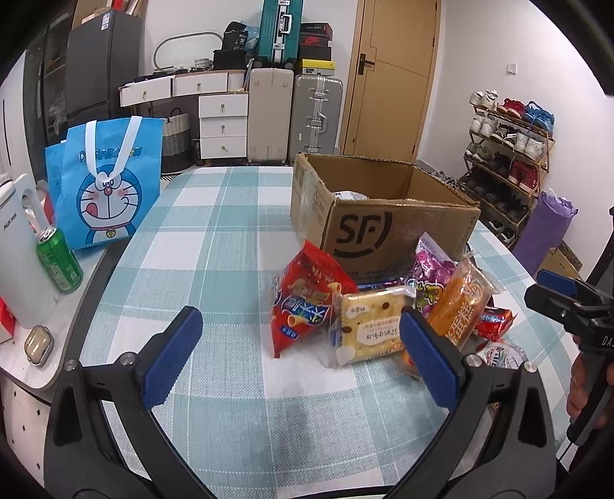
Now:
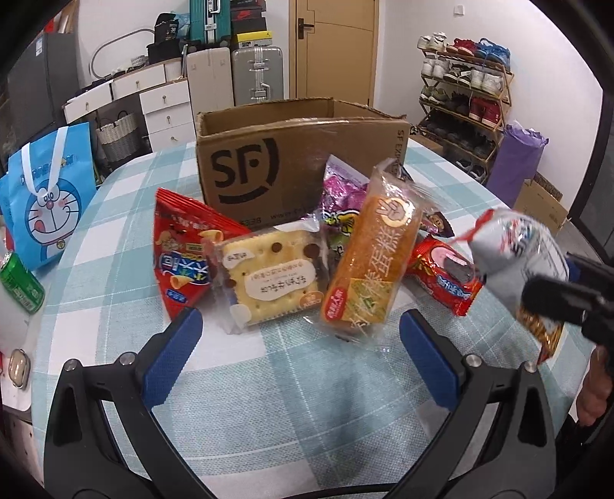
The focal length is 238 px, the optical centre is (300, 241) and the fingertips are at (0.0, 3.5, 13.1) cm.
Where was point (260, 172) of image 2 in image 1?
[373, 237]
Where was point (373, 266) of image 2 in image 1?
[452, 330]
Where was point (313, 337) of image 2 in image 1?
[392, 375]
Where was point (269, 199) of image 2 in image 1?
[371, 258]
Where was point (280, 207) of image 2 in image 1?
[376, 266]
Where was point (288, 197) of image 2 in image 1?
[384, 259]
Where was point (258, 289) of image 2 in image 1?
[365, 336]
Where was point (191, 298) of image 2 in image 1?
[300, 335]
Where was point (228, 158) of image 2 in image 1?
[354, 221]
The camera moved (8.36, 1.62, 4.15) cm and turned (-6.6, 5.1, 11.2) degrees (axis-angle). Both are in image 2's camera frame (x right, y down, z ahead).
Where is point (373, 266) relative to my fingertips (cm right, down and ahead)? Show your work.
Same point in image 1: (452, 330)
Lens distortion: too large to triangulate
Estimated depth ≈ 13.1 cm
Right of the camera ≈ 4.2 cm
Down from the camera ≈ 1.4 cm
From the fingertips = (right, down, depth) - fingertips = (4.2, 1.4, 13.1) - (0.0, 3.5, 13.1) = (4.2, -2.1, 0.0) cm
Between the fingers? no
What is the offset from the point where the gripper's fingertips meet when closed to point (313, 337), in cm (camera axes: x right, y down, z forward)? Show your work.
Same point in image 1: (392, 375)
Lens distortion: too large to triangulate
Estimated depth ≈ 17.2 cm
Right of the camera ≈ 1.0 cm
Down from the camera ≈ 7.4 cm
From the fingertips = (right, down, depth) - fingertips = (1.0, 7.4, 17.2) - (0.0, 3.5, 13.1) = (1.0, 3.9, 4.1) cm
Between the fingers? no
